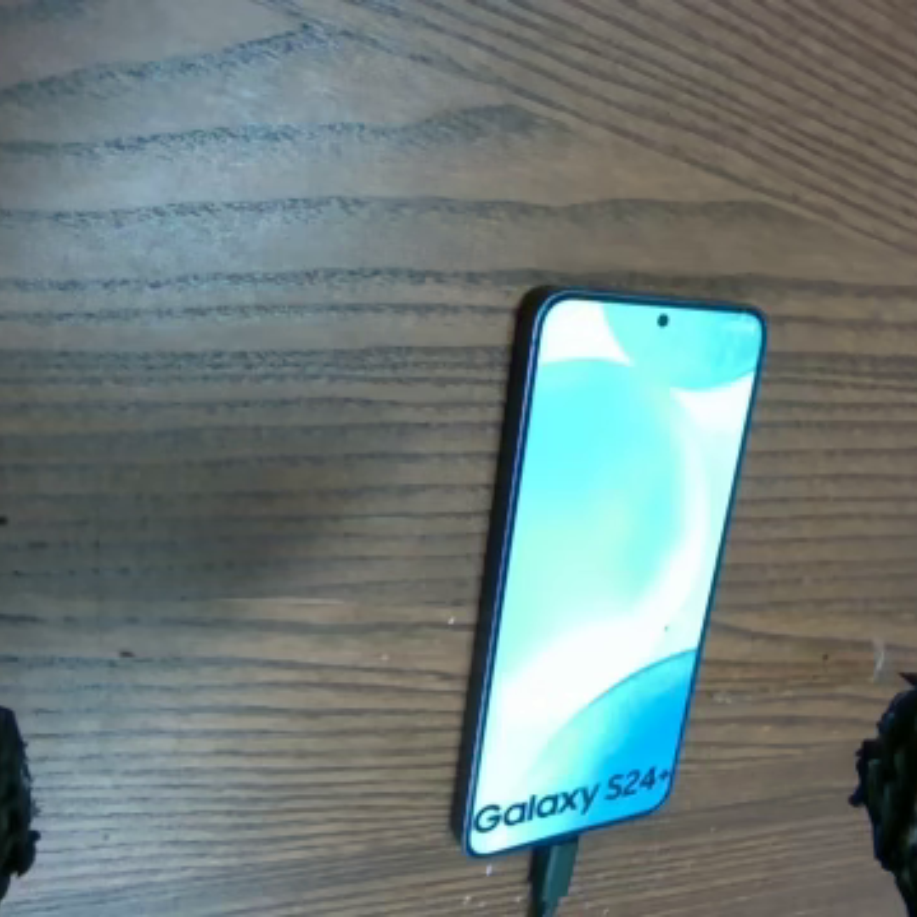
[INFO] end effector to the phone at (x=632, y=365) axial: 12 cm.
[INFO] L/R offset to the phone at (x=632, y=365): Right 5 cm.
